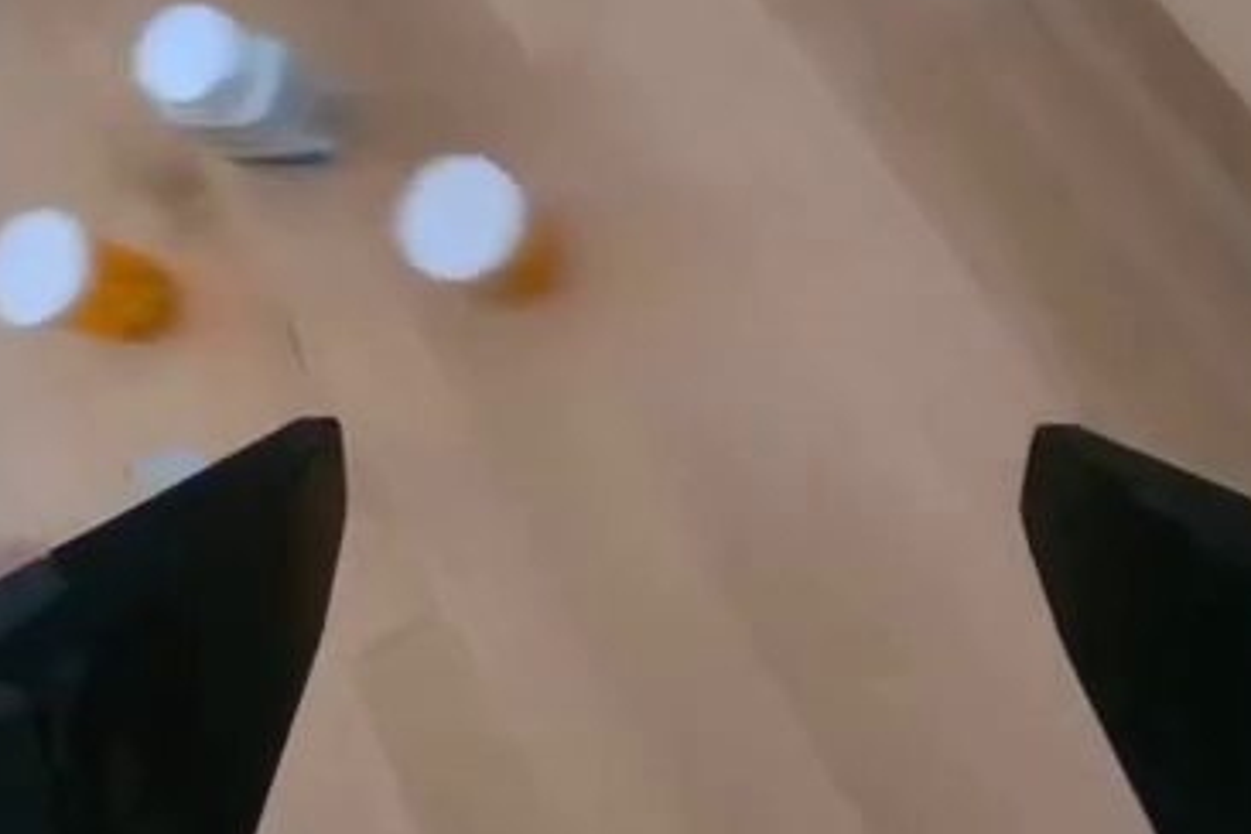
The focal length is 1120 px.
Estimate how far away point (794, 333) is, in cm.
42.2
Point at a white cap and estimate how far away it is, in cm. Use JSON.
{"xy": [463, 206], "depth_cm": 39.0}
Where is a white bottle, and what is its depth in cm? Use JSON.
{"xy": [220, 73], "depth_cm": 40.1}
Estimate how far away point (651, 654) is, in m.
0.409
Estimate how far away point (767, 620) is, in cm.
40.3
